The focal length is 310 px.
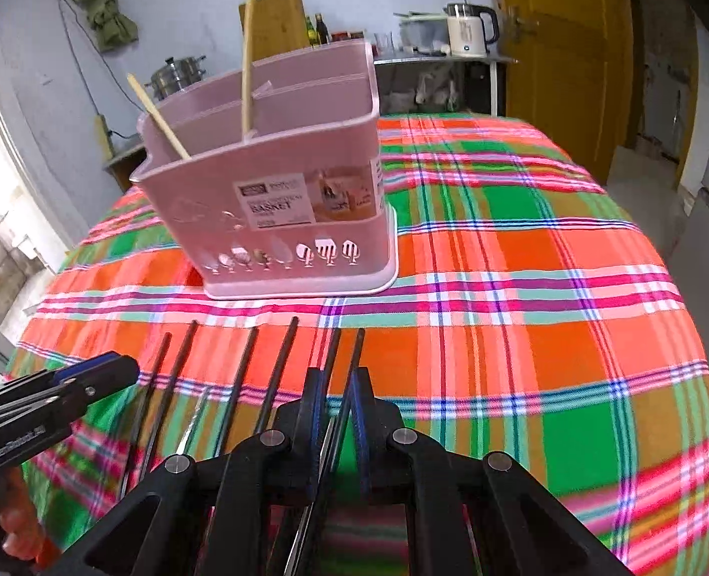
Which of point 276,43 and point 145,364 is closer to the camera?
point 145,364

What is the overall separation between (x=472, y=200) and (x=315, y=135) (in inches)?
6.30

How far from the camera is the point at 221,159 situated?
130mm

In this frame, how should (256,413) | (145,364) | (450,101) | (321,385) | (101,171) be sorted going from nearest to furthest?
(321,385) < (256,413) < (145,364) < (101,171) < (450,101)

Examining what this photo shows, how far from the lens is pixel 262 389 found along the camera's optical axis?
16.0cm

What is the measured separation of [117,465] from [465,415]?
0.21 metres

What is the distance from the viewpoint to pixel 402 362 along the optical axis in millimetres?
159

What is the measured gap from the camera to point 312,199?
151mm

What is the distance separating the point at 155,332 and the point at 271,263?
11.2cm

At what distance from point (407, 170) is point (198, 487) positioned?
0.28 metres

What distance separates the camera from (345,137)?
12.3cm

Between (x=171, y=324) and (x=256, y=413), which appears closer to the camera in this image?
(x=256, y=413)

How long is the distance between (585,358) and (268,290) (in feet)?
0.67

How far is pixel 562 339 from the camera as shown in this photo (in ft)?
0.47

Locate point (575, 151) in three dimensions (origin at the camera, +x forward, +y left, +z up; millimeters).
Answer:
(1262, -1243, 765)

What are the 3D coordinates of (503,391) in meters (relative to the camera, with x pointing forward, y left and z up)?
(0.136, -0.076, -0.051)

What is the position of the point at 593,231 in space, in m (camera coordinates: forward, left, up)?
(0.190, -0.193, 0.047)

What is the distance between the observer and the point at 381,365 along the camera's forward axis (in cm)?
16.0

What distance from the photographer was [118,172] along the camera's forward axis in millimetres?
1088

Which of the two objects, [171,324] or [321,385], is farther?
[171,324]

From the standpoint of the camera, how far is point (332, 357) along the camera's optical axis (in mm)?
168

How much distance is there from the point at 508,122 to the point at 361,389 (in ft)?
1.58

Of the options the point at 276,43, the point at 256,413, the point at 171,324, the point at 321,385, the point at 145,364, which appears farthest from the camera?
the point at 276,43
